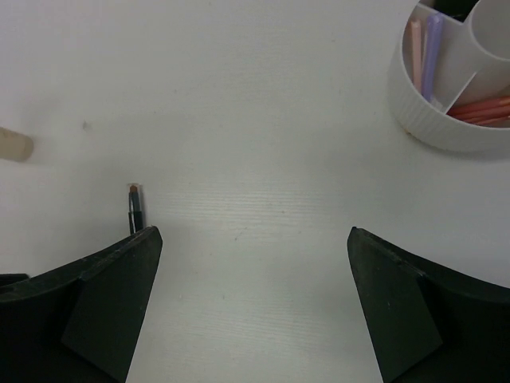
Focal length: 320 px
(1) If this photo were rotated a quarter turn clockwise, which part would the white divided bowl near x=430, y=120 end up in, bottom or top?
Solution: bottom
(2) Relative to the pink stick near x=414, y=48, is a rightward gripper move in the camera view a move away from or toward it?
Solution: toward
